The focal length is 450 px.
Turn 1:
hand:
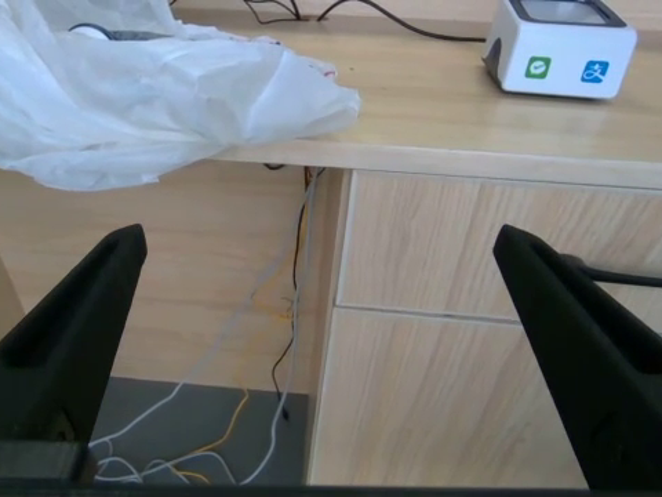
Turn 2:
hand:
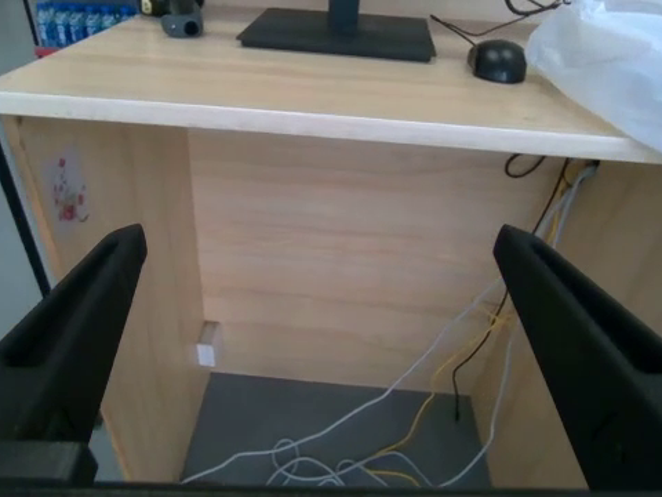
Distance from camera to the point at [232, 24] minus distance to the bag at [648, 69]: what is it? It's 243mm farther away.
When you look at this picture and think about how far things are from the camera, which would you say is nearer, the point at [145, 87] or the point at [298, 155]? The point at [145, 87] is nearer.
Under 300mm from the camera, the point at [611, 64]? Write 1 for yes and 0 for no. 0
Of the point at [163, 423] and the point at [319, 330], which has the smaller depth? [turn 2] Pretty sure it's the point at [163, 423].
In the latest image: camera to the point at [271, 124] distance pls That's 361mm.
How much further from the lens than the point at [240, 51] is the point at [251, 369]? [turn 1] That's about 913mm.
